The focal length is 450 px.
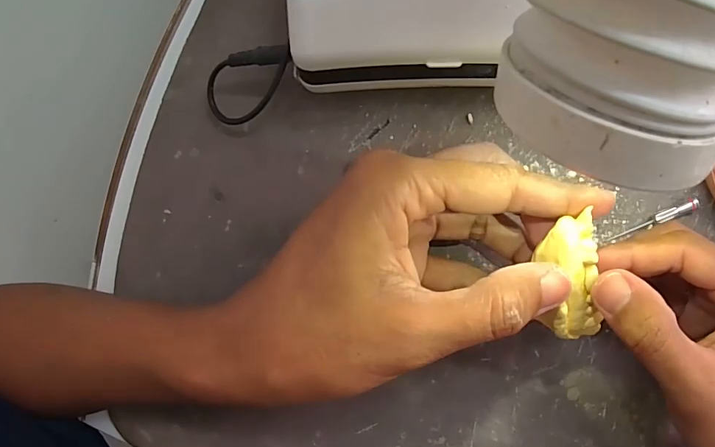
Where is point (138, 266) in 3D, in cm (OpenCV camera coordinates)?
(-11.8, 2.0, 22.1)

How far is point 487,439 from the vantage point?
7.55 inches

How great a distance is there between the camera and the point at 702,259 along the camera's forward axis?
0.13 meters

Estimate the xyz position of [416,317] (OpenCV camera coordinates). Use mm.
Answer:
(17, 28, 130)

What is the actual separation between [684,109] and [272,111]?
0.631 ft

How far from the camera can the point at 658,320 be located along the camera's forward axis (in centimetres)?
12.1

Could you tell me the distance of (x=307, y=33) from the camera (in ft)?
0.56

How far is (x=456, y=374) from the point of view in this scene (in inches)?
7.82

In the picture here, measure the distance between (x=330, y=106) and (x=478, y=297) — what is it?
13.3 cm

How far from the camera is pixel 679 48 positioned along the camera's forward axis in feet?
0.21

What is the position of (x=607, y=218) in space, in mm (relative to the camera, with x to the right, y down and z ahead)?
(123, -4, 201)

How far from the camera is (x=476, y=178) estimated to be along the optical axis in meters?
0.14

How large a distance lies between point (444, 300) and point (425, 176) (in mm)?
39

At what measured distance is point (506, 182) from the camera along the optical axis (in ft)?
0.47

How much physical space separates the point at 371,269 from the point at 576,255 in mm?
69

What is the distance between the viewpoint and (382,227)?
14.0 centimetres
